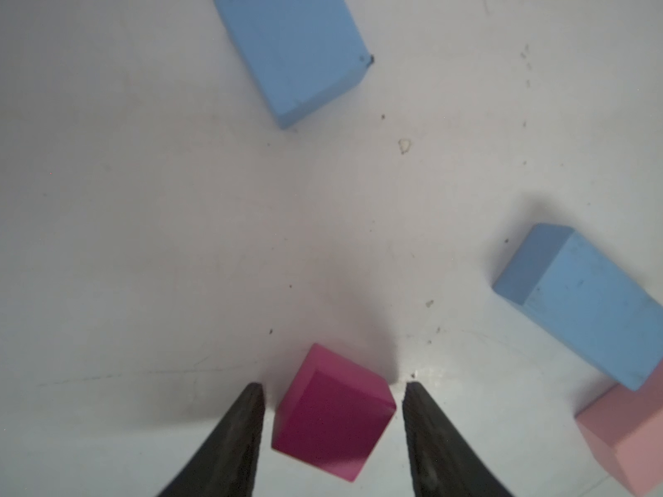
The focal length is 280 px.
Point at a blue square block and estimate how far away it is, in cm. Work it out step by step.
Pixel: (560, 282)
Endpoints: (561, 341), (618, 266)
Apparent span = sqrt((618 - 561)^2 + (341 - 266)^2) = 94 px
Real span: about 2.8 cm
Distance = focal length * real span / apparent span = 280 * 2.8 / 94 = 8.3 cm
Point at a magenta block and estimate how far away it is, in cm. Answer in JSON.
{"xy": [337, 408], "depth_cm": 8.3}
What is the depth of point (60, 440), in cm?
9.2
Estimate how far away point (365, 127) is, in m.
0.086
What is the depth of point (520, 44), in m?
0.087
